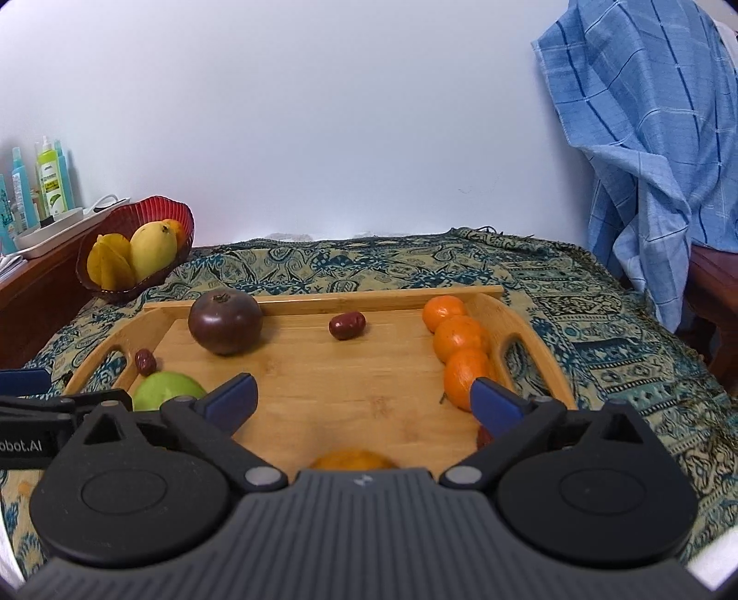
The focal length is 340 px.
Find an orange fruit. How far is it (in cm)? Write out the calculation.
Location: (439, 309)
Endpoints: (423, 320), (460, 300)
Size in the image = sqrt((460 - 423)^2 + (320 - 300)^2) = 42 px
True size: about 3.6 cm
Distance = focal length * true size / size in the image = 340 * 3.6 / 42 = 29.1 cm
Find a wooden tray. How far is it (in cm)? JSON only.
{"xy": [372, 390], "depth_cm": 24.0}
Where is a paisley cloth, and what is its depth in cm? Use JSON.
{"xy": [608, 342], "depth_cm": 27.6}
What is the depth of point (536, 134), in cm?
55.4
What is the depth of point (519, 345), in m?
0.274
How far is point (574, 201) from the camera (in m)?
0.612
